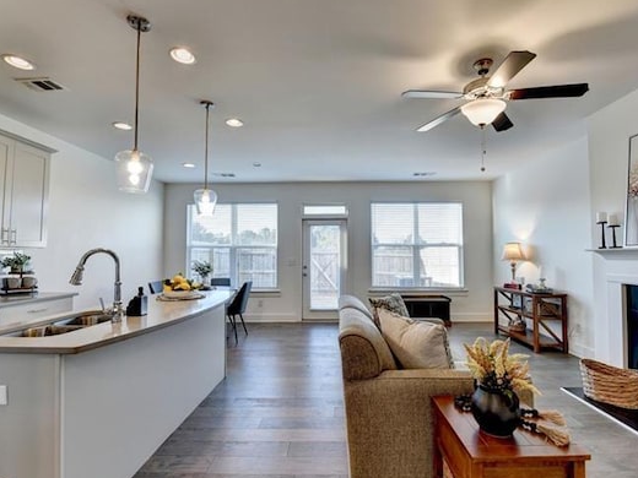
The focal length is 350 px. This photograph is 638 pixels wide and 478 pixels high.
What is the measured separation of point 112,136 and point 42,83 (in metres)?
1.32

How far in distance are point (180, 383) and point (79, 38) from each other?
2.42 m

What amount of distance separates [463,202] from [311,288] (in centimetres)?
329

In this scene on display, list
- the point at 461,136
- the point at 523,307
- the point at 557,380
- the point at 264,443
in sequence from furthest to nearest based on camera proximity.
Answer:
the point at 523,307 > the point at 461,136 > the point at 557,380 > the point at 264,443

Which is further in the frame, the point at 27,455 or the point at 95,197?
the point at 95,197

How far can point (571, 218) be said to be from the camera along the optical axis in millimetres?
4207

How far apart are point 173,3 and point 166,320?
1785mm

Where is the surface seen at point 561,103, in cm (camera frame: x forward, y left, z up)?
(310, -220, 123)

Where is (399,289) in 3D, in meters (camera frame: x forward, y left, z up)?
(6.44, -1.51, -0.95)

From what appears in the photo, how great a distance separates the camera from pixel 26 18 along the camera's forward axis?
83.0 inches

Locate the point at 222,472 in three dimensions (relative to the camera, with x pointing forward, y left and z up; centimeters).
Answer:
(207, 57, -139)

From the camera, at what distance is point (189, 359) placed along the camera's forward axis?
2789 millimetres

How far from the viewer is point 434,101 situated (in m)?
3.07

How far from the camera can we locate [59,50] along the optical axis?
7.94 ft

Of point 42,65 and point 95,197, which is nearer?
point 42,65

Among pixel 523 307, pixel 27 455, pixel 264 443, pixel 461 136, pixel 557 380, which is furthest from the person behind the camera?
pixel 523 307

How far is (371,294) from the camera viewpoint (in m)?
6.46

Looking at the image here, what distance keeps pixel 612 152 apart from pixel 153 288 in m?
5.84

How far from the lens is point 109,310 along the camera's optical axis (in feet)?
8.14

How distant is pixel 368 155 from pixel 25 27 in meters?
3.57

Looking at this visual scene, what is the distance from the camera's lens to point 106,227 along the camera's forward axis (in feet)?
16.7

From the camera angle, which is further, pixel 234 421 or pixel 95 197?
pixel 95 197

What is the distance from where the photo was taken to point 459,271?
253 inches
